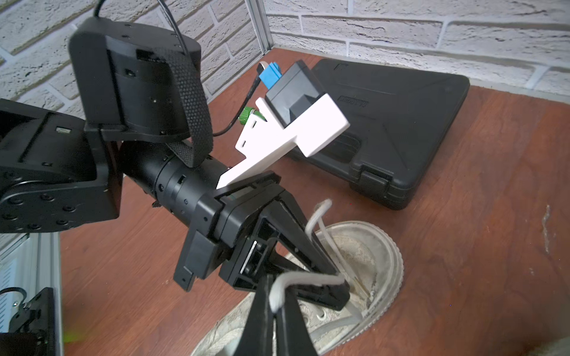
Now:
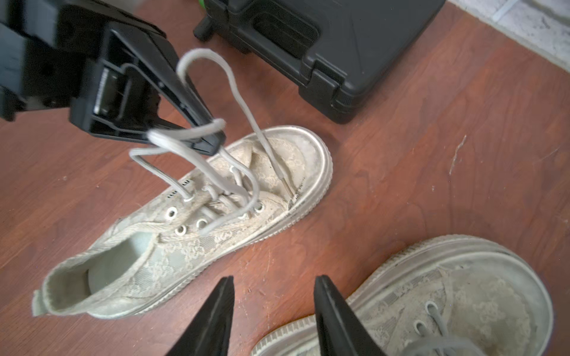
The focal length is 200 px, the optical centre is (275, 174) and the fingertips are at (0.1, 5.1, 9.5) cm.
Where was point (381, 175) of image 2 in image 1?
[459, 259]
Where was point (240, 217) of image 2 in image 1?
[322, 319]
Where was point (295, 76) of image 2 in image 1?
[345, 176]
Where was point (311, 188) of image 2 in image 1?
[386, 283]
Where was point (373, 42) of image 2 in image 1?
[410, 142]
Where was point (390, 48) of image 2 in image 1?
[428, 144]
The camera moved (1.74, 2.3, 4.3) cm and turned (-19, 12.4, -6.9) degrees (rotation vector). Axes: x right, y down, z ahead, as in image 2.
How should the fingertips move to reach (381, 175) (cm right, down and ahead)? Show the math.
In image 1: (459, 259)
Lens distortion: small, but non-square pixels can throw off triangulation
Depth ≈ 22.1 cm
Right of the camera = (x - centre x) × depth / focal length = (381 - 275) × 22.1 / 200 = 11.7 cm
Down from the camera = (y - centre y) × depth / focal length = (175 - 174) × 22.1 / 200 = 0.1 cm
From the fingertips = (right, down, depth) - fingertips = (11.7, 0.1, 22.1) - (0.1, 5.1, 9.5) = (11.6, -5.0, 12.6) cm
Is that point where the fingertips would close? no
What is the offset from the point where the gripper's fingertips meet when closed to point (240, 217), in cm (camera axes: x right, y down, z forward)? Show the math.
In image 1: (322, 319)
Lens distortion: small
Without the rotation = (322, 319) rotated by (19, -12.4, 6.9) degrees = (263, 235)
Disparity in x = 263 - 240 = 23 px
Pixels from centre = 263 - 275 = -12 px
Depth = (focal length × move right - pixels from centre × move ahead) / disparity = (200 × 1.74 - (-12) × 4.3) / 23 = (348 - (-51.6)) / 23 = 399.6 / 23 = 17.4 cm
Right of the camera ≈ -3.0 cm
Down from the camera ≈ 3.4 cm
From the fingertips = (right, down, depth) - fingertips = (-3.0, 3.4, 17.4) - (0.1, 5.1, 9.5) = (-3.1, -1.7, 7.9) cm
Is that point where the fingertips would close? no
